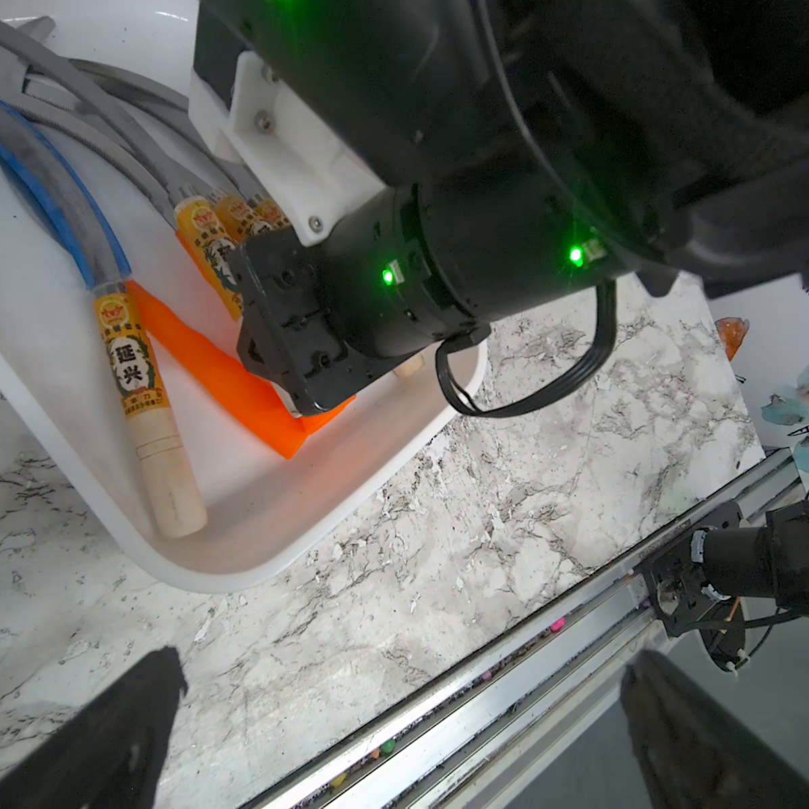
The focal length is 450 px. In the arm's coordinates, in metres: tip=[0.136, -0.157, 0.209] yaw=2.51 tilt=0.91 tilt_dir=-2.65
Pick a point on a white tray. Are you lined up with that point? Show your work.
White tray: at (0, 279)
Going straight down, the gripper lands at: (223, 606)
Error right in the picture ≈ -0.136 m
Error up in the picture ≈ 0.159 m
Picture right, in the arm's axes = (cos(yaw), sin(yaw)) = (cos(2.51), sin(2.51)) = (-0.807, 0.590)
Picture up, in the arm's axes = (-sin(yaw), cos(yaw)) = (-0.590, -0.807)
Move = error right * picture right + error up * picture up = -0.136 * (-0.807, 0.590) + 0.159 * (-0.590, -0.807) = (0.016, -0.209) m
Target = tip + move = (0.136, -0.157) + (0.016, -0.209) = (0.152, -0.366) m
Length of the move = sqrt(0.016^2 + (-0.209)^2) = 0.210 m
Lined up (within 0.02 m)? 0.210 >= 0.02, so no
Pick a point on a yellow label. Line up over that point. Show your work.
Yellow label: at (139, 383)
Going straight down, the gripper lands at: (223, 606)
Error right in the picture ≈ -0.061 m
Error up in the picture ≈ 0.109 m
Picture right, in the arm's axes = (cos(yaw), sin(yaw)) = (cos(2.51), sin(2.51)) = (-0.807, 0.590)
Picture up, in the arm's axes = (-sin(yaw), cos(yaw)) = (-0.590, -0.807)
Move = error right * picture right + error up * picture up = -0.061 * (-0.807, 0.590) + 0.109 * (-0.590, -0.807) = (-0.015, -0.124) m
Target = tip + move = (0.136, -0.157) + (-0.015, -0.124) = (0.121, -0.281) m
Length of the move = sqrt((-0.015)^2 + (-0.124)^2) = 0.125 m
Lined up before moving (within 0.02 m)? 0.125 >= 0.02, so no
